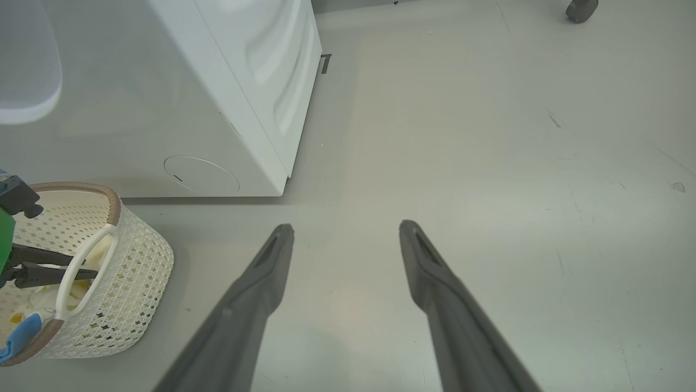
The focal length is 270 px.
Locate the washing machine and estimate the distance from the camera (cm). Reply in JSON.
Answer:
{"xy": [261, 81], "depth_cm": 36.5}

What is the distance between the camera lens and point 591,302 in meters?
0.32

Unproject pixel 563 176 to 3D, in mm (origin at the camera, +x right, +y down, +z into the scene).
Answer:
(337, -28, 413)

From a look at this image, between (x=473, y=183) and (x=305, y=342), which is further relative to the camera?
(x=473, y=183)

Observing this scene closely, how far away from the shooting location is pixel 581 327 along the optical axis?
12.09 inches

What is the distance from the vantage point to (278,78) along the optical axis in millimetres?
416

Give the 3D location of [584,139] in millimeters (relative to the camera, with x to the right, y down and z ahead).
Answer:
(398, -92, 440)

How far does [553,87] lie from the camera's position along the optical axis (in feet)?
1.68

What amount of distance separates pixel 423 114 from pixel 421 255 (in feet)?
1.59

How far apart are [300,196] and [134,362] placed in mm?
338

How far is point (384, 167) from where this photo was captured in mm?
475

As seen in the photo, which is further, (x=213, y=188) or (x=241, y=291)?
(x=213, y=188)

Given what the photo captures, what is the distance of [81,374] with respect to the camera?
1.227 feet

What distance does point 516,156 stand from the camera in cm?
44.6

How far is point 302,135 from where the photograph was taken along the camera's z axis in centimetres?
54.8

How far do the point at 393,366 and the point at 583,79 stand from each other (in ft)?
2.04

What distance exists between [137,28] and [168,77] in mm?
48

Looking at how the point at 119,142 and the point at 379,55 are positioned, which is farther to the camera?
the point at 379,55
